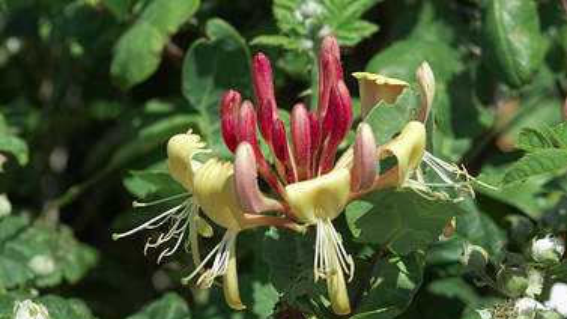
(1) Jaw opening for the yellow honeysuckle petal at (217, 193)?
Solution: 0.008 metres
(2) Width of the pink flower bud at (337, 124) please.
Solution: 0.006 metres
(3) How far does the camera sit from the pink flower bud at (337, 124)?
A) 0.130 metres B) 0.270 metres C) 0.030 metres D) 0.063 metres
Solution: B)
